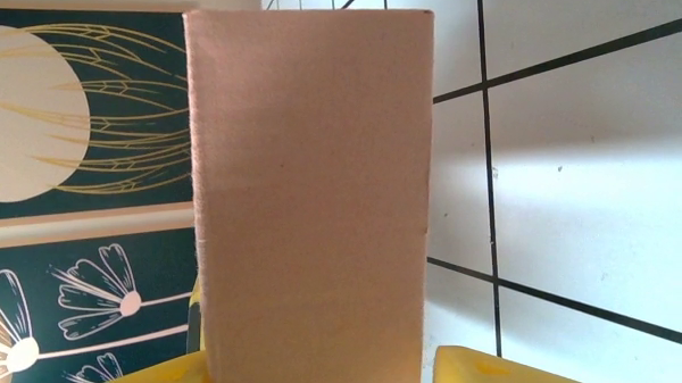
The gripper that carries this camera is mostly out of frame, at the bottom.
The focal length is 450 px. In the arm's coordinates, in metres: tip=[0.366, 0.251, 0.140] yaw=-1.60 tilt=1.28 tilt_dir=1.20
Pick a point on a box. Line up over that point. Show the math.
Box: at (313, 157)
Going straight down, the gripper lands: right of the image
Gap right in the image ≈ 0.013 m (measured parallel to the ground, though from here the point appears left of the landing spot)
Gap up in the image ≈ 0.044 m
Image right, in the arm's axes = (cos(yaw), sin(yaw)) = (cos(-1.60), sin(-1.60)) = (-0.029, -1.000)
Image up, in the arm's axes = (-sin(yaw), cos(yaw)) = (1.000, -0.029)
Move = gap right · image right + gap up · image up = 0.013 · (-0.029, -1.000) + 0.044 · (1.000, -0.029) = (0.044, -0.014) m
Target = tip + move = (0.366, 0.251) + (0.044, -0.014) = (0.410, 0.237) m
Distance to move = √(0.044² + (-0.014)²) = 0.046 m
Lined up already (within 0.02 m)? 0.046 ≥ 0.02, so no
